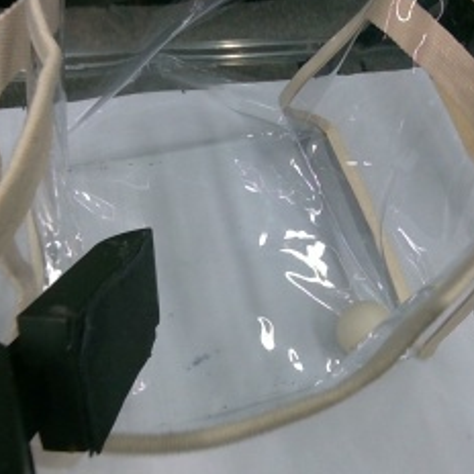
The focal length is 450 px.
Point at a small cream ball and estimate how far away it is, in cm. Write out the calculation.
Position in the image: (360, 323)
Edge pixels: (337, 340), (378, 303)
Size in the image = √((378 - 337)² + (340 - 303)²) = 55 px
True size ≈ 4.3 cm
Distance from the camera = focal length × true size / size in the image = 450 × 4.3 / 55 = 35.2 cm
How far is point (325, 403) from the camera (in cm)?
9.6
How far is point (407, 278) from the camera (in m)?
0.344
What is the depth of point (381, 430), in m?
0.295
